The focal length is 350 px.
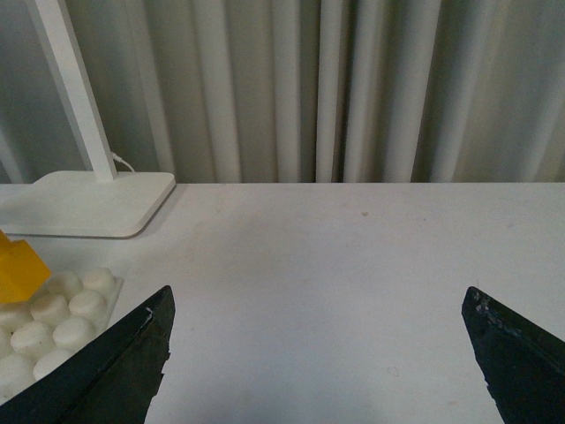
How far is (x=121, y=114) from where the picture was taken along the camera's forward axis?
1.868 feet

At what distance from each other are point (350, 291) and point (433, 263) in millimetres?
107

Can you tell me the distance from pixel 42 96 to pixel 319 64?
0.438 meters

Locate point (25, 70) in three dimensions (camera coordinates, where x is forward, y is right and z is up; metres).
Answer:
(0.535, -0.396, 0.225)

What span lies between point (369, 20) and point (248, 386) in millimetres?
452

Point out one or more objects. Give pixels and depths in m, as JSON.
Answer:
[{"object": "yellow block", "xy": [18, 266], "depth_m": 0.253}, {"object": "pole", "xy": [71, 88], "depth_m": 0.462}]

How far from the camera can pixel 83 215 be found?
0.451 metres

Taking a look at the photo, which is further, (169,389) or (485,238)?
(485,238)

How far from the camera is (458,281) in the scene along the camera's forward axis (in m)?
0.356

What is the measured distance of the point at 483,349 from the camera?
9.0 cm

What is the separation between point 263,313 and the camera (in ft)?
1.066

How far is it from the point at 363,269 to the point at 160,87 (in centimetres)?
40.1

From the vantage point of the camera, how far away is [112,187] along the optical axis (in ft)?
1.705

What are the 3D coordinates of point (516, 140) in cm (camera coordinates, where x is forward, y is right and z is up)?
(55.5, 37.3, 12.0)

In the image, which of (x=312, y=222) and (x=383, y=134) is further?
(x=383, y=134)

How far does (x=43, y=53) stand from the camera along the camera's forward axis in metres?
0.520

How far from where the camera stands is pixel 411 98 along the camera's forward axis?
1.649ft

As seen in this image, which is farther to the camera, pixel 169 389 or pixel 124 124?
pixel 124 124
